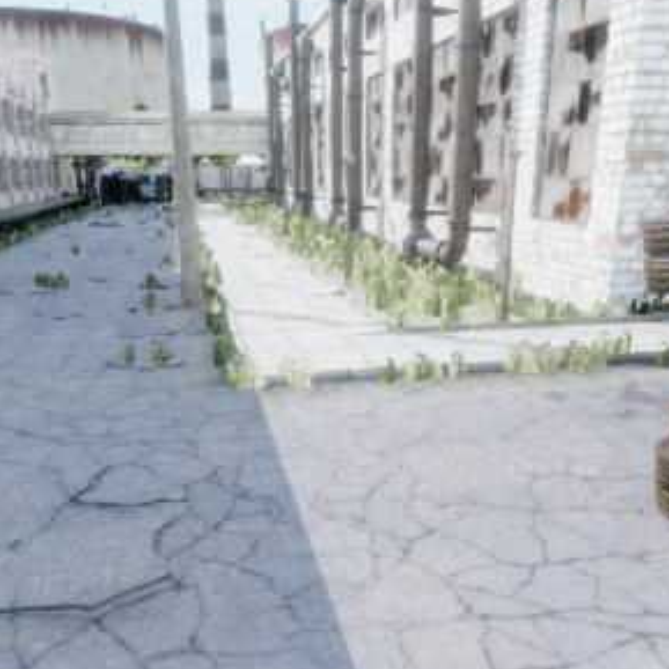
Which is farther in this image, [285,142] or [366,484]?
[285,142]

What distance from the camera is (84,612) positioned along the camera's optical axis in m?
5.15

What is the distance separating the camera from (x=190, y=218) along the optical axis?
17.6 meters

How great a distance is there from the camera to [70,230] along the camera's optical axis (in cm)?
4348

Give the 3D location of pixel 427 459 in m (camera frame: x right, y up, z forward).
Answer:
(1.02, -1.43, 8.10)

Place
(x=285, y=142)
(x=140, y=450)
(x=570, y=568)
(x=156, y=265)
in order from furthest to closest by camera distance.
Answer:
(x=285, y=142) > (x=156, y=265) > (x=140, y=450) > (x=570, y=568)

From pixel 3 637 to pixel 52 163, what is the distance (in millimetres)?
65808

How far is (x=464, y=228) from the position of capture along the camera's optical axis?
70.6ft

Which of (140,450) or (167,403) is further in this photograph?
(167,403)

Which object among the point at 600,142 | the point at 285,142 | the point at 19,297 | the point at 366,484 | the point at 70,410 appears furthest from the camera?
the point at 285,142

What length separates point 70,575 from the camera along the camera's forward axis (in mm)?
5555

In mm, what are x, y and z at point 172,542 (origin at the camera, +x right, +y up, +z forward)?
(-1408, -1830, 6208)

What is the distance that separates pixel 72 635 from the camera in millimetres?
4868

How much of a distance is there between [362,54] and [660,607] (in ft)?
105

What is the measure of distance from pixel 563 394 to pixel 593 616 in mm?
5748

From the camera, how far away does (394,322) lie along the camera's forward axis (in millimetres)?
15813

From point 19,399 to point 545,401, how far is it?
740cm

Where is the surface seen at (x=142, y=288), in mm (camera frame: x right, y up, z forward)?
(-5295, 1120, 20764)

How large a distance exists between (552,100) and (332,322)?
867 centimetres

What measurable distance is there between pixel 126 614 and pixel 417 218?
70.1ft

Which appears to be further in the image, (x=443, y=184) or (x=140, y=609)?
(x=443, y=184)

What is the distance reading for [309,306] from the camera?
17.9 m

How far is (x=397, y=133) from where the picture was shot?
32.0 meters
